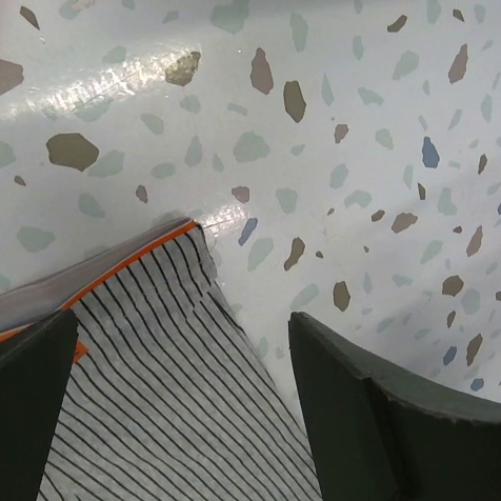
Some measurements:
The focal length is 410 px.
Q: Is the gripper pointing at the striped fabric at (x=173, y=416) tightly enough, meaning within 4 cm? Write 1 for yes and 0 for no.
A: 0
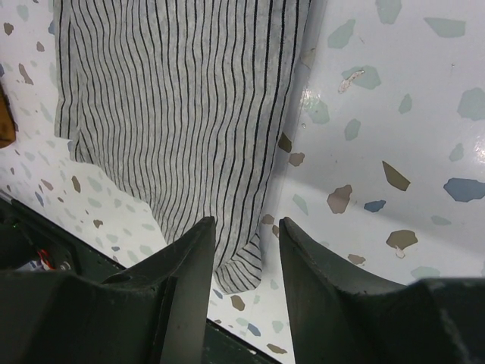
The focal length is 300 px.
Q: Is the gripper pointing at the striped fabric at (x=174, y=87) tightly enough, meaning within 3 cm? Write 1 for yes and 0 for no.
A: 0
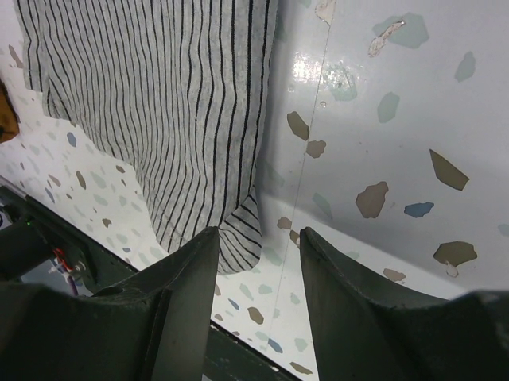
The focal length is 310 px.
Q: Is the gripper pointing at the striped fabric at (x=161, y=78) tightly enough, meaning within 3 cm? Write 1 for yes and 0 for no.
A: 0
